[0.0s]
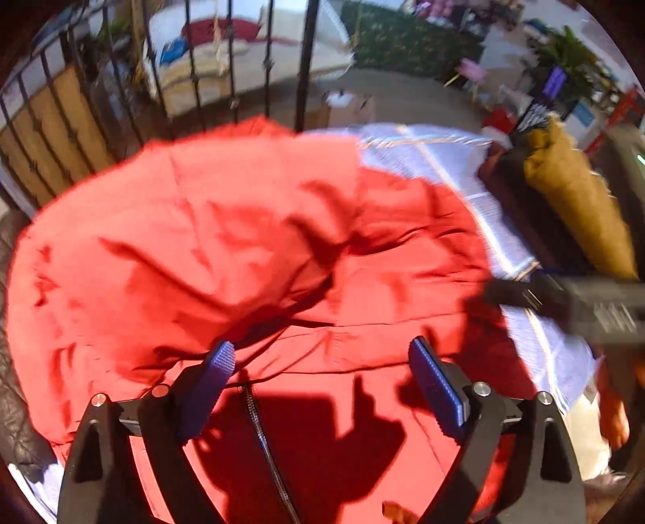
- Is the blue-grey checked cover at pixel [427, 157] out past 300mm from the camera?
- yes
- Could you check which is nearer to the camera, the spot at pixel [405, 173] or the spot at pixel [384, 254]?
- the spot at pixel [384, 254]
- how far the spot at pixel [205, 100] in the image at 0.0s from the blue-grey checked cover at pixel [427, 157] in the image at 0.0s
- 1049mm
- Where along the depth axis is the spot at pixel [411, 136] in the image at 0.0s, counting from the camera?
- 418mm
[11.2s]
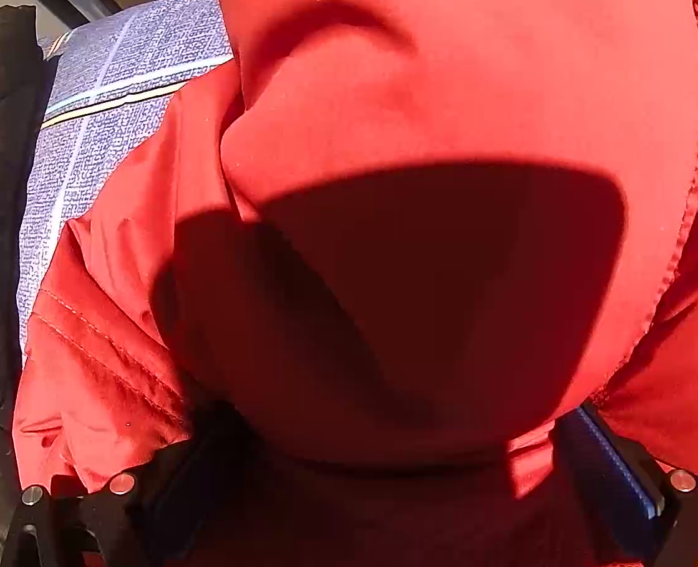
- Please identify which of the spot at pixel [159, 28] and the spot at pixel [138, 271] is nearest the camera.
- the spot at pixel [138, 271]
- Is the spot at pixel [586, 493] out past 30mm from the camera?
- yes
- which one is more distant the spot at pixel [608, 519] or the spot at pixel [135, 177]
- the spot at pixel [135, 177]
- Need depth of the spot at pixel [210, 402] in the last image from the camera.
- 98mm
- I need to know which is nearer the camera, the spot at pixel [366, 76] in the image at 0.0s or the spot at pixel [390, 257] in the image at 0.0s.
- the spot at pixel [390, 257] in the image at 0.0s
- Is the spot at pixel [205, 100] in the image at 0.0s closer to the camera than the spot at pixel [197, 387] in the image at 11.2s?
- no
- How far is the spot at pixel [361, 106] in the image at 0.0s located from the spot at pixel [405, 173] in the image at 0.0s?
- 798mm
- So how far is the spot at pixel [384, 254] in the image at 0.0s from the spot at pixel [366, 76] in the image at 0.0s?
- 2248mm
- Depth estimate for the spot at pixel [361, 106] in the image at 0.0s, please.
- 916mm
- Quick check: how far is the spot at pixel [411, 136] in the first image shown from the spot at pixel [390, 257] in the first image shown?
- 333mm
